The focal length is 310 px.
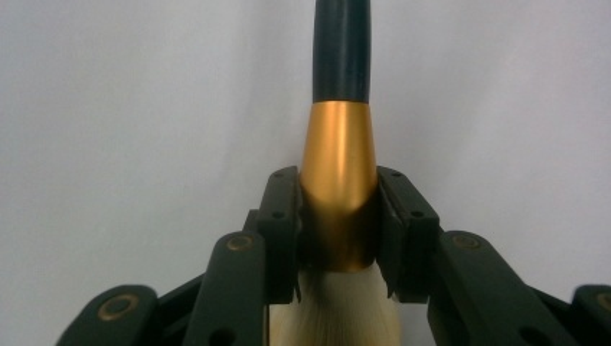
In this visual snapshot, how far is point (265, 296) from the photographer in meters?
0.061

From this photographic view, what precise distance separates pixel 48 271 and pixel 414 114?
154 mm

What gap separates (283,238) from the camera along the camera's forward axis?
0.071 m

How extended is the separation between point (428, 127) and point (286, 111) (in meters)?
0.059

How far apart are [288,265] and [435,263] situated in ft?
0.109

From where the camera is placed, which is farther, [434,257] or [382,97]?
[382,97]

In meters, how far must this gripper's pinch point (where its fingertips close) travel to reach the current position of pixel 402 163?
0.036

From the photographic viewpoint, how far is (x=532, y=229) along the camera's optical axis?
13.7 cm

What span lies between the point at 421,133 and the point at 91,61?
0.426 ft

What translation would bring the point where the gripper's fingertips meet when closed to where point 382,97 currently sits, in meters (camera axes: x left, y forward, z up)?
(-0.021, 0.013, 0.038)

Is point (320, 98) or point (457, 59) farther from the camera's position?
point (457, 59)

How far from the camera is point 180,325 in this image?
62mm

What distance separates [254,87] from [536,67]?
12.0 centimetres

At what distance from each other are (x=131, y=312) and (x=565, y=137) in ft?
0.562

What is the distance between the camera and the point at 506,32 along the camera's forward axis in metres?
0.130

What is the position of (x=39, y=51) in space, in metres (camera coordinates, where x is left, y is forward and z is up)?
(0.096, 0.112, 0.044)

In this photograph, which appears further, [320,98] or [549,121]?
[549,121]

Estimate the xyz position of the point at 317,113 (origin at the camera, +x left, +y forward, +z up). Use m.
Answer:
(-0.003, 0.078, 0.015)

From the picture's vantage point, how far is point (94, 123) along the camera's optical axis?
115 millimetres

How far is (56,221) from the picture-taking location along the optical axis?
4.56 inches

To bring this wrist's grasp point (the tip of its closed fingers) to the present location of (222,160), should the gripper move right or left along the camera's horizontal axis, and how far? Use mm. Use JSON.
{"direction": "left", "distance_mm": 42}

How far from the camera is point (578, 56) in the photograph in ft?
0.442

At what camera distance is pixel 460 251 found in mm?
67

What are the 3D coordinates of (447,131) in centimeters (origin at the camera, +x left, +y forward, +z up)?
(-5.9, 13.0, 1.7)

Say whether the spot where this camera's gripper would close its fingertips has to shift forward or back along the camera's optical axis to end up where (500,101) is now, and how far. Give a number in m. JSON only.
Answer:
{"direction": "forward", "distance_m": 0.019}
